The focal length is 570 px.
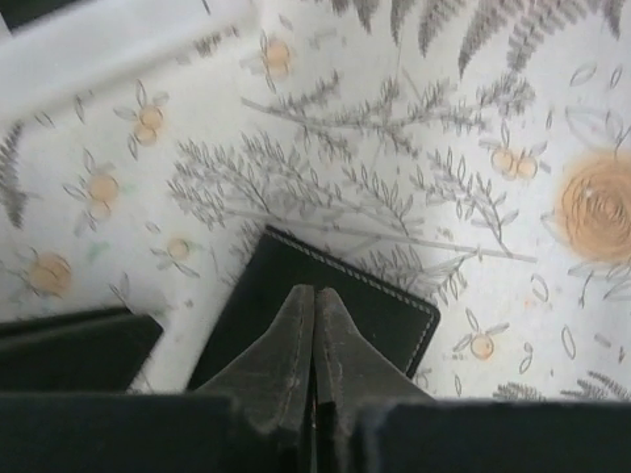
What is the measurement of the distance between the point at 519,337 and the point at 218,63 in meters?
0.169

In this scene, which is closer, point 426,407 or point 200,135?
point 426,407

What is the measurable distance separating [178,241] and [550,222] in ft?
0.505

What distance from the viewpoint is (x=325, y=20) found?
0.241m

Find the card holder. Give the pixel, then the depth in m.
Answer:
(385, 302), 0.218 m

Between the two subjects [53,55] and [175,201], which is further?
[175,201]

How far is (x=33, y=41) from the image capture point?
20.3 cm

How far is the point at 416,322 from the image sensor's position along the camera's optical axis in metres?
0.217

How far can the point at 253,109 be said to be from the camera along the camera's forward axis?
24.1cm

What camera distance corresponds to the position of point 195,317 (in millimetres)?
238

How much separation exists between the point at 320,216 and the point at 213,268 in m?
0.050

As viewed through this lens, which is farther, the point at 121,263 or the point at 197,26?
the point at 121,263

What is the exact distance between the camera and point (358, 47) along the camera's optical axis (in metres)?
0.239

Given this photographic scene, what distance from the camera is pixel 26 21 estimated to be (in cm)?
24.2

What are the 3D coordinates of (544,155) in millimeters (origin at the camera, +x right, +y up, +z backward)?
(94, 33, -232)

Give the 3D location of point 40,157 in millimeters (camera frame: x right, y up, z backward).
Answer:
(-119, 34, -245)

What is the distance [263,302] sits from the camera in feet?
0.732

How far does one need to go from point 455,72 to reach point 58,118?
17.1cm
